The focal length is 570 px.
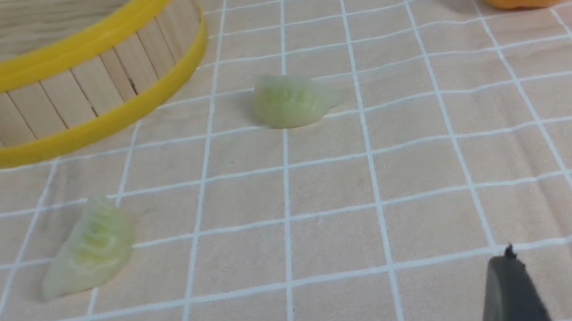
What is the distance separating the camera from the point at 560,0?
378 mm

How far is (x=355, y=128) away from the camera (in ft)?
1.114

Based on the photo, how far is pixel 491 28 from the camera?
383mm

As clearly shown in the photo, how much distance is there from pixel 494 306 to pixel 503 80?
0.278 metres

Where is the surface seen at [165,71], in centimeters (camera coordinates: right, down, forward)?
(-8.0, -5.9, 39.6)

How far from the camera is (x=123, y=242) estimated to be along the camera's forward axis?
0.302 meters

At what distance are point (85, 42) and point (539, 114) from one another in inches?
10.42

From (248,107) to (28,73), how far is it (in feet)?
0.415

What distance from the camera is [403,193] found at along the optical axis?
0.966ft

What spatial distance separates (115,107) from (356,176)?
167mm

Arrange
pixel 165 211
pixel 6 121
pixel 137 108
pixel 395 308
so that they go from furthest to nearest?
pixel 137 108 → pixel 6 121 → pixel 165 211 → pixel 395 308

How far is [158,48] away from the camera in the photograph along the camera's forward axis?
1.270 feet

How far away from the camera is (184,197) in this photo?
0.330 meters

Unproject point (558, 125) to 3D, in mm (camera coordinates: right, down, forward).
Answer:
(149, -19, 304)

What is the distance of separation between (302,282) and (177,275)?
0.210ft

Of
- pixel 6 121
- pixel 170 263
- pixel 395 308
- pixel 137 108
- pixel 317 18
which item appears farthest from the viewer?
pixel 317 18

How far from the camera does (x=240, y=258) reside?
0.290m

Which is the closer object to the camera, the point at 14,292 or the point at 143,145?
the point at 14,292

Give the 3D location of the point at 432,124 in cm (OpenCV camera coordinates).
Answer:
(8.5, -2.1, 32.7)

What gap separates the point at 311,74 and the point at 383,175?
0.111 m

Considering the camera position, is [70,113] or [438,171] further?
[70,113]

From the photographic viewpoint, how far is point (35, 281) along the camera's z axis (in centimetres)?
31.0

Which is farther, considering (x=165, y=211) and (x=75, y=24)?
(x=75, y=24)
